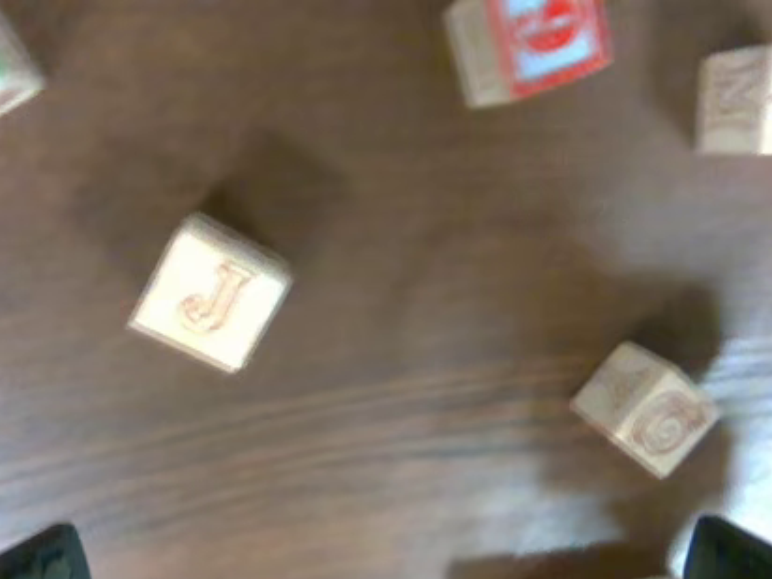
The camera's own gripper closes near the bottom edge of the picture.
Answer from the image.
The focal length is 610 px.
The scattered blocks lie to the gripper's right.
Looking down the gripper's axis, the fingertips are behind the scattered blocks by 4 in.
